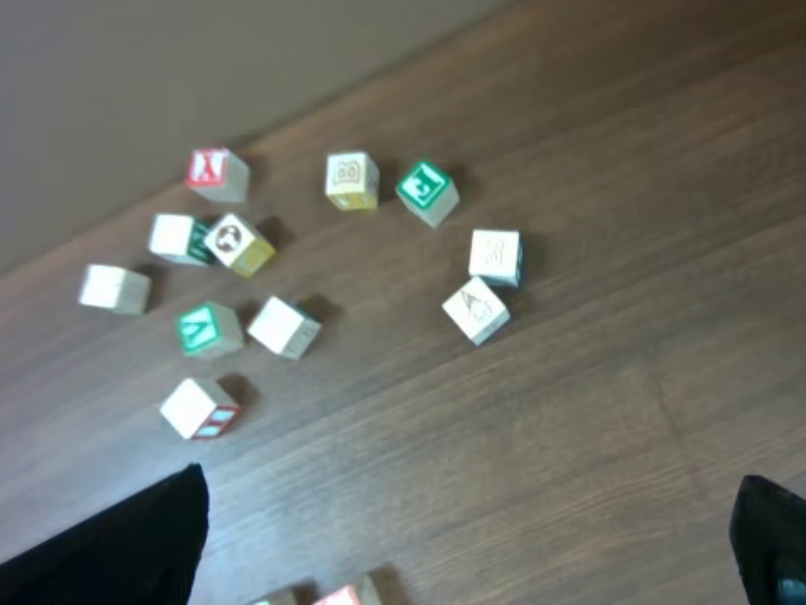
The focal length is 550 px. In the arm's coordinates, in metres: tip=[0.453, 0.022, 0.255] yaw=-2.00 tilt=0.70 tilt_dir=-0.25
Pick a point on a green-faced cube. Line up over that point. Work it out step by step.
Green-faced cube: pixel (429, 194)
Spot straight below the gripper: (532, 459)
Gap right in the image ≈ -0.066 m
Gap up in the image ≈ 0.172 m
Image right, in the arm's axes = (cos(yaw), sin(yaw)) = (cos(-2.00), sin(-2.00)) = (-0.416, -0.909)
Image up, in the arm's axes = (-sin(yaw), cos(yaw)) = (0.909, -0.416)
Move = gap right × image right + gap up × image up = -0.066 × (-0.416, -0.909) + 0.172 × (0.909, -0.416) = (0.184, -0.012) m
Target = tip + move = (0.453, 0.022) + (0.184, -0.012) = (0.637, 0.010) m
Length of the move = √(0.184² + (-0.012)²) = 0.184 m
Lined up before the move (within 0.02 m)? 0.184 ≥ 0.02, so no
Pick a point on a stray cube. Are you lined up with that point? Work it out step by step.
Stray cube: pixel (115, 291)
Spot straight below the gripper: (532, 459)
Gap right in the image ≈ -0.301 m
Gap up in the image ≈ 0.114 m
Image right, in the arm's axes = (cos(yaw), sin(yaw)) = (cos(-2.00), sin(-2.00)) = (-0.416, -0.909)
Image up, in the arm's axes = (-sin(yaw), cos(yaw)) = (0.909, -0.416)
Move = gap right × image right + gap up × image up = -0.301 × (-0.416, -0.909) + 0.114 × (0.909, -0.416) = (0.229, 0.226) m
Target = tip + move = (0.453, 0.022) + (0.229, 0.226) = (0.682, 0.248) m
Length of the move = √(0.229² + 0.226²) = 0.322 m
Lined up (within 0.02 m)? 0.322 ≥ 0.02, so no
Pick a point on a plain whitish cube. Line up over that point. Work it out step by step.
Plain whitish cube: pixel (496, 261)
Spot straight below the gripper: (532, 459)
Gap right in the image ≈ -0.020 m
Gap up in the image ≈ 0.123 m
Image right, in the arm's axes = (cos(yaw), sin(yaw)) = (cos(-2.00), sin(-2.00)) = (-0.416, -0.909)
Image up, in the arm's axes = (-sin(yaw), cos(yaw)) = (0.909, -0.416)
Move = gap right × image right + gap up × image up = -0.020 × (-0.416, -0.909) + 0.123 × (0.909, -0.416) = (0.120, -0.033) m
Target = tip + move = (0.453, 0.022) + (0.120, -0.033) = (0.573, -0.011) m
Length of the move = √(0.120² + (-0.033)²) = 0.124 m
Lined up before the move (within 0.02 m)? 0.124 ≥ 0.02, so no
